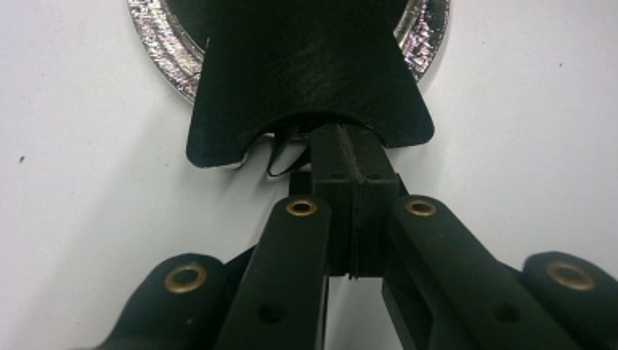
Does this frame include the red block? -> No
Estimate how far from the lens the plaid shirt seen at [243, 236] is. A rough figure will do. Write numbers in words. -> Can't see any plaid shirt
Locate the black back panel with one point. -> [300, 56]
